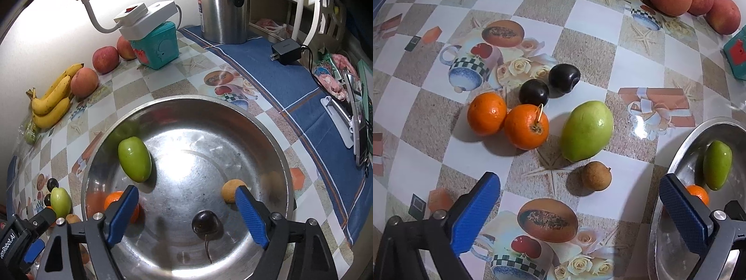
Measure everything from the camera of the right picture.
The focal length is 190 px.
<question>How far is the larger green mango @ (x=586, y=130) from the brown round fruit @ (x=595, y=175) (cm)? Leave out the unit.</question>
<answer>3.7</answer>
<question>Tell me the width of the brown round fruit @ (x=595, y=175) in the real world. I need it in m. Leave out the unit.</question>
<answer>0.025</answer>
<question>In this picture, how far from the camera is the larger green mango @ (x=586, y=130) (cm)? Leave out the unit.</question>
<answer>14.2</answer>
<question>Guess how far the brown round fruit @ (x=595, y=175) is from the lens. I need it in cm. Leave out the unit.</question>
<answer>14.6</answer>
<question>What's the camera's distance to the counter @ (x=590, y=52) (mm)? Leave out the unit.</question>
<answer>202</answer>
